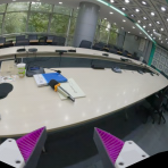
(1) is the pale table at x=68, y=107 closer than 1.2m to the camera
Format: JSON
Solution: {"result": true}
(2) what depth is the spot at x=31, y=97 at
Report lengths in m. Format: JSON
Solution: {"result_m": 0.650}
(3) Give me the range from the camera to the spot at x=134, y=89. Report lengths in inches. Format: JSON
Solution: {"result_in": 49.6}
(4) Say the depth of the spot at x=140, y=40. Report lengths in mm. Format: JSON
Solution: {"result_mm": 7950}
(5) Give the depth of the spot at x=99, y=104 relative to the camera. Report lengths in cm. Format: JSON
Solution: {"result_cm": 76.9}
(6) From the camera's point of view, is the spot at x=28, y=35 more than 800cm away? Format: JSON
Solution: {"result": false}
